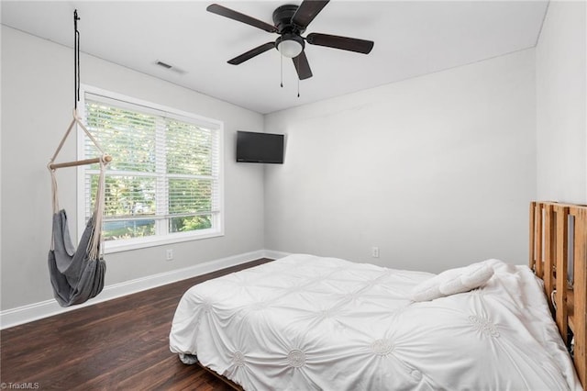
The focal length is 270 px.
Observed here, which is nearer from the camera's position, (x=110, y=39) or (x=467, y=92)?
(x=110, y=39)

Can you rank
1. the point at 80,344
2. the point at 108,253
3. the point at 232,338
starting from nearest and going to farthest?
the point at 232,338, the point at 80,344, the point at 108,253

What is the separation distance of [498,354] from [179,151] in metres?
3.82

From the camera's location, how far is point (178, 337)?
1837mm

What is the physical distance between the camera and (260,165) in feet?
15.9

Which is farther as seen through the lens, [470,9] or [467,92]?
[467,92]

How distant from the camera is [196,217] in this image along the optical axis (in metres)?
3.98

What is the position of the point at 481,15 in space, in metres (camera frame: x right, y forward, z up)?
(1.57, 2.21, 1.50)

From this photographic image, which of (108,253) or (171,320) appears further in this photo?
(108,253)

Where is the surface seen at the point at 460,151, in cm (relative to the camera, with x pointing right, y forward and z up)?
(193, 308, 50)

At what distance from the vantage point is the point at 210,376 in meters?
1.71

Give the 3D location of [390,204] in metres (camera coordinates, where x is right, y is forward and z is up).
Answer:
(1.29, 3.56, -0.12)

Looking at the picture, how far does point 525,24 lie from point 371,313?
2808 millimetres

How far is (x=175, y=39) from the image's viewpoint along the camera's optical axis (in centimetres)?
256

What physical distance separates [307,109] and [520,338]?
3923mm

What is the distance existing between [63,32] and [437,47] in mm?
3573

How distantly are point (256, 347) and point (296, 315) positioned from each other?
277 mm

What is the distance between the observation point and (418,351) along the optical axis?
1.07 meters

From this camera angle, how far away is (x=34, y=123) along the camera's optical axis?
8.13 ft

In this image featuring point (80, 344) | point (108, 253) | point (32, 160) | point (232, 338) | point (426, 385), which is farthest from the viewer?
point (108, 253)

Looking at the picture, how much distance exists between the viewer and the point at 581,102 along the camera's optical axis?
1409mm

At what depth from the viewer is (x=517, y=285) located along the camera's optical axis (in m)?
1.38

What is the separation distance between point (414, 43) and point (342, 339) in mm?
2735
